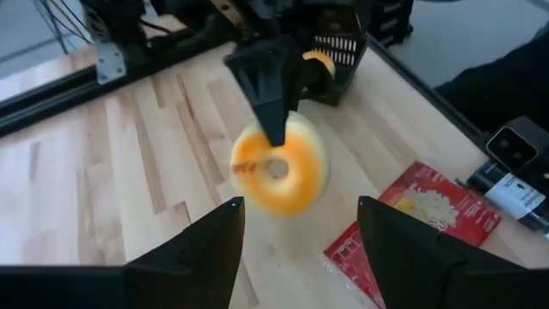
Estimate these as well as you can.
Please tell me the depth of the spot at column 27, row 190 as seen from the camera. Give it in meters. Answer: 0.415m
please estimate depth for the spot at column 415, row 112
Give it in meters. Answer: 0.385m
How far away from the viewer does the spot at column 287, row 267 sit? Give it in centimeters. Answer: 30.1cm
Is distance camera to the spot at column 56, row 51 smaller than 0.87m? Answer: no
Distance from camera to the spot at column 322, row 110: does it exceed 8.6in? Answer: yes
